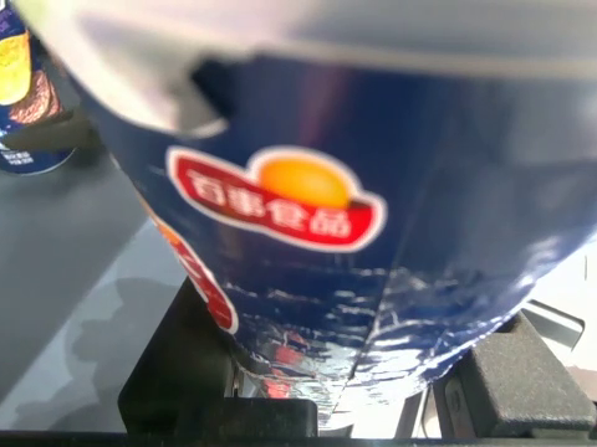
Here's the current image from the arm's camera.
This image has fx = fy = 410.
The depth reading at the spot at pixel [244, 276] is 6.0 centimetres.
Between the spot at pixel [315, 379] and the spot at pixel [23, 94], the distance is 27.6 centimetres.
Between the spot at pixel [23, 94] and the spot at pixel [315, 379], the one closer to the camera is the spot at pixel [315, 379].
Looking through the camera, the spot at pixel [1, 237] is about 25.5 centimetres away.
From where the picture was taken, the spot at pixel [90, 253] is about 26.0 centimetres away.
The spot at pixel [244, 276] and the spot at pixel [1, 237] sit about 26.0 centimetres from each other.
